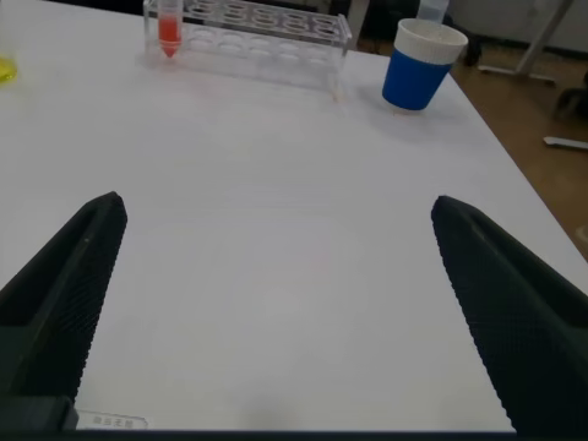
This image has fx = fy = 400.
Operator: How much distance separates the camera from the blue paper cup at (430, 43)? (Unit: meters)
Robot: 0.430
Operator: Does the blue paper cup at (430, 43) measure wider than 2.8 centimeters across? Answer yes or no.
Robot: yes
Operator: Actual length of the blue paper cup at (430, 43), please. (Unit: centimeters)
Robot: 10.0
